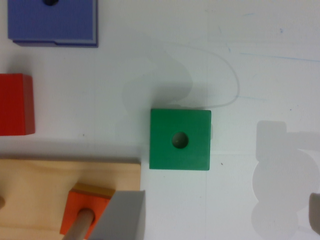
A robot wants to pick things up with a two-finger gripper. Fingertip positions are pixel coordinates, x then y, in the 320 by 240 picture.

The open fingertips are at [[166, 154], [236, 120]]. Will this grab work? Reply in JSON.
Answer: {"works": false, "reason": "finger_hits_object"}

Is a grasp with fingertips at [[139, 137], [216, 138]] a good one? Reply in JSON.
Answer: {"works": true}

